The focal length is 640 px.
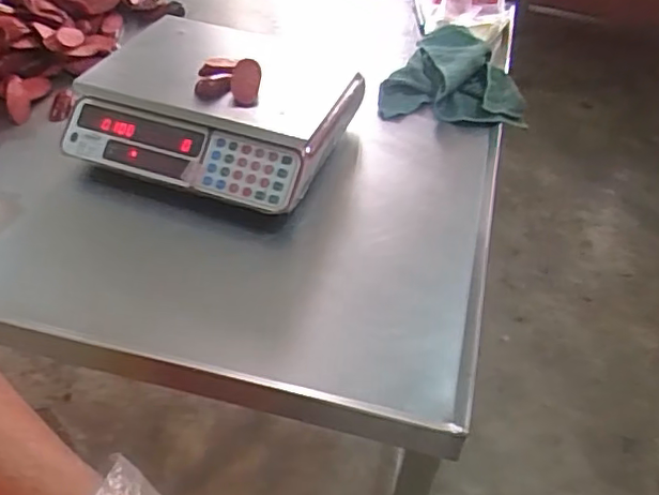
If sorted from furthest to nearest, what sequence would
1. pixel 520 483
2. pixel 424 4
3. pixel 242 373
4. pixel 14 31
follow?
pixel 520 483, pixel 424 4, pixel 14 31, pixel 242 373

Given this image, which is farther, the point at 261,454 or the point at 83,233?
the point at 261,454

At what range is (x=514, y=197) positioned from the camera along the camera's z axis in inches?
82.71

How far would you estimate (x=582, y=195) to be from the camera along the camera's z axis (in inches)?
83.63

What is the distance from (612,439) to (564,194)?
87.2cm

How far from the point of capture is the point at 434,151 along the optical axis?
0.982m

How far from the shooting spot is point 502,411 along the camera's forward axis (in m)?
1.577

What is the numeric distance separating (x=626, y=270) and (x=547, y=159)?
49.0 centimetres

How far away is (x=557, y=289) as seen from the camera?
6.187ft

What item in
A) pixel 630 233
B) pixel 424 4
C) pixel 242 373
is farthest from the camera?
pixel 630 233

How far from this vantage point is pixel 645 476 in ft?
4.821

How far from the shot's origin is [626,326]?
1791 millimetres

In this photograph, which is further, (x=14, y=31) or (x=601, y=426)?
(x=601, y=426)

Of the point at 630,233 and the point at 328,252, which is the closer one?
the point at 328,252

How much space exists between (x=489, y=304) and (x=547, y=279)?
218mm

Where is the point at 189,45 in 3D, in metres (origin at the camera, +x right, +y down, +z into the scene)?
(-0.220, -0.318, 1.009)

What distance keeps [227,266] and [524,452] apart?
39.20 inches

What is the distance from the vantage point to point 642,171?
215.4 centimetres

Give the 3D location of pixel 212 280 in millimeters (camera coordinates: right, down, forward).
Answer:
(-150, 42, 823)

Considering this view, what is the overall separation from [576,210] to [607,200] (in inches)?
4.40

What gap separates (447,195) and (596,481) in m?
0.941

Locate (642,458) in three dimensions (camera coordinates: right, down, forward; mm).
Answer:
(731, 491, 1497)

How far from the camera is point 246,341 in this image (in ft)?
2.456
